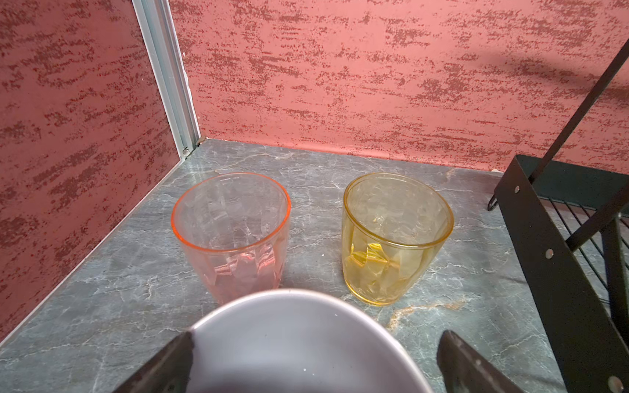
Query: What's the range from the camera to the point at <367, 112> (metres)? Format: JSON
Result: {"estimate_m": 0.42}
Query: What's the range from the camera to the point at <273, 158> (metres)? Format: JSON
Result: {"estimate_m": 0.41}
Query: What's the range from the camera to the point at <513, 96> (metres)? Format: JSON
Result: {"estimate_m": 0.38}
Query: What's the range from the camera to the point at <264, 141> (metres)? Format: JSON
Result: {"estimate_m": 0.48}
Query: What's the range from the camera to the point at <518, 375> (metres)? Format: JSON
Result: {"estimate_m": 0.19}
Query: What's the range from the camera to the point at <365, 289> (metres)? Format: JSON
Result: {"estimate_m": 0.21}
